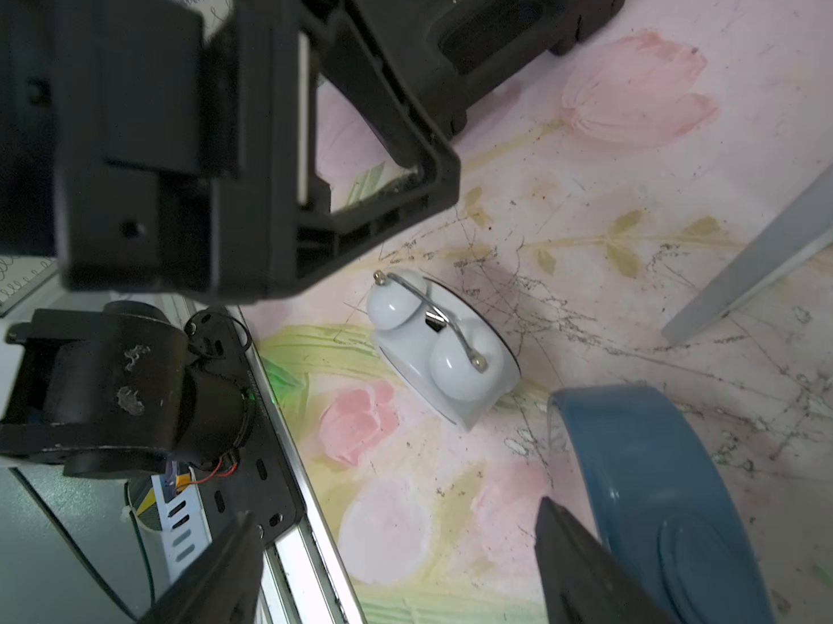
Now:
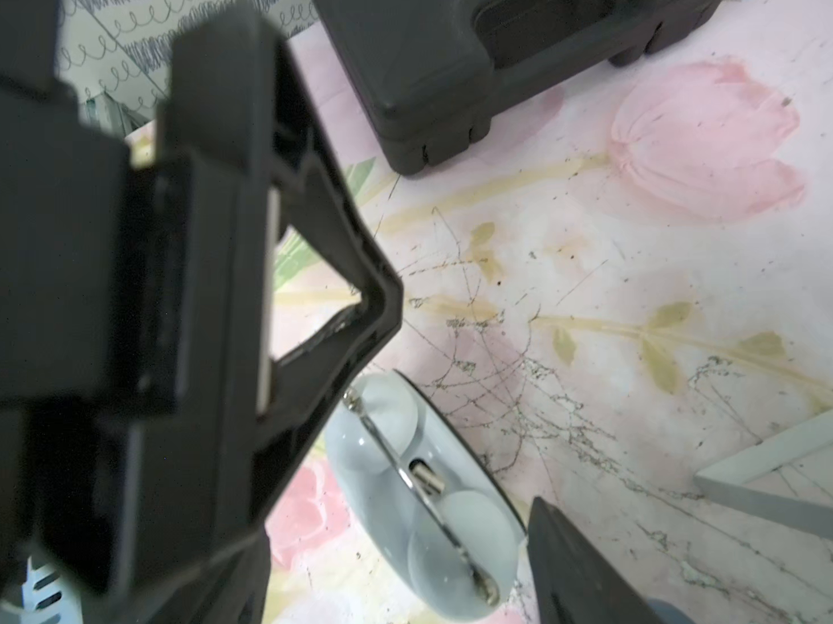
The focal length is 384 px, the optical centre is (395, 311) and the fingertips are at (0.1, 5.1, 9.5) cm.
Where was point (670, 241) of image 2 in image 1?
[618, 170]
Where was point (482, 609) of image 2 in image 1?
[480, 379]
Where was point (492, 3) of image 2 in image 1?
[452, 30]
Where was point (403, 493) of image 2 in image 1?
[424, 328]
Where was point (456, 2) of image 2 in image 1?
[425, 34]
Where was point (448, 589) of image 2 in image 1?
[451, 369]
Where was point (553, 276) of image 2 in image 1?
[531, 214]
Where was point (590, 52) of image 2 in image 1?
[530, 48]
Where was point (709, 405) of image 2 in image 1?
[666, 280]
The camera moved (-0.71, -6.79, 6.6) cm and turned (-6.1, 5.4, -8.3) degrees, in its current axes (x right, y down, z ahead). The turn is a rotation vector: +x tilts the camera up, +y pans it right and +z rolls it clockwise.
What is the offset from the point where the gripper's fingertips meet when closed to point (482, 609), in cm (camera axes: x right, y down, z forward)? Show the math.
Match in image 1: (480, 379)
Lens distortion: small
Corrected for the turn = (480, 379) rotated by (6.1, -5.4, 8.3) degrees = (434, 345)
Parallax in y = 345 - 609 = -264 px
Pixels from centre = 345 - 311 = 34 px
Depth = (focal length · move down - pixels from centre · move ahead) / parallax = (384 · (-6.79) - 34 · 6.6) / (-264) = (-2607.36 - 224.4) / (-264) = -2831.76 / (-264) = 10.7 cm
Right of the camera ≈ 2.4 cm
Down from the camera ≈ 7.8 cm
Offset = (right, down, depth) - fingertips = (2.4, 7.8, 10.7) - (0.1, 5.1, 9.5) = (2.3, 2.7, 1.2) cm
Would closing now pinch that exact spot? no
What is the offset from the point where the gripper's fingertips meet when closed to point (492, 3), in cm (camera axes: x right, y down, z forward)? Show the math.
Match in image 1: (452, 30)
Lens distortion: small, but non-square pixels can throw off triangulation
Depth ≈ 21.5 cm
Right of the camera ≈ 5.5 cm
Down from the camera ≈ -16.1 cm
Offset = (right, down, depth) - fingertips = (5.5, -16.1, 21.5) - (0.1, 5.1, 9.5) = (5.4, -21.2, 12.0) cm
Would closing now pinch that exact spot? no
